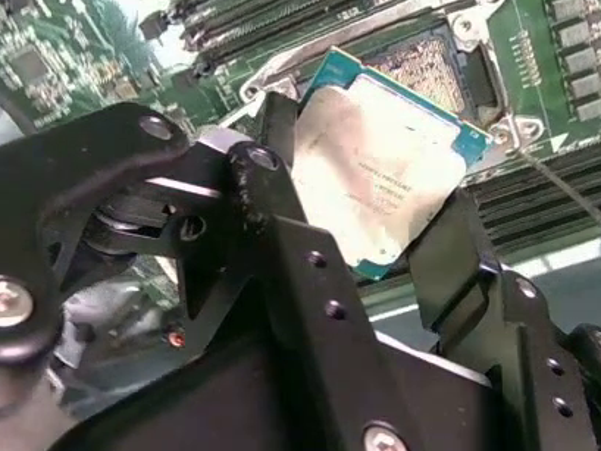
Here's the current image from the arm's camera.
Question: How far apart are the cpu at (379,168) and the open socket at (432,68) in real space, point to point? Answer in centimeters. Digits only.
Answer: 8.3

Question: Range to the cpu at (379,168)? Answer in centimeters. Digits only.
Answer: 14.5

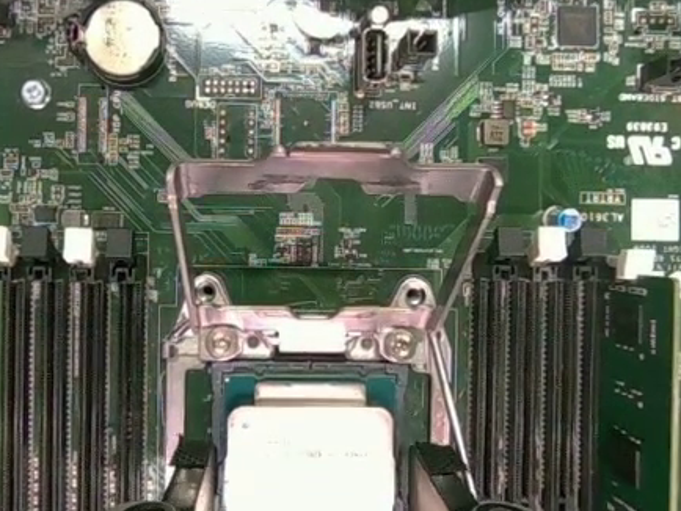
Question: How far apart are the green board at (248,80) and the cpu at (306,486) in real space, point to point? Answer in centimeters. Digits only.
Answer: 10.8

Question: Range to the cpu at (306,486)? Answer in centimeters. Digits only.
Answer: 16.2

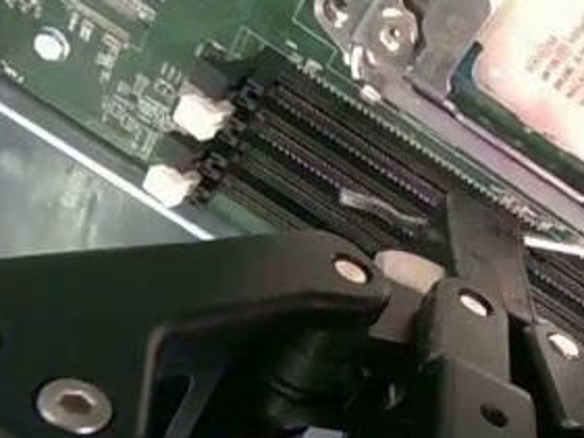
Question: How far apart are pixel (400,258) and pixel (327,283) in real space, point to point? Answer in centimeters. Digits only.
Answer: 2.6

Question: Range to pixel (400,258)? Answer in centimeters. Digits only.
Answer: 13.2

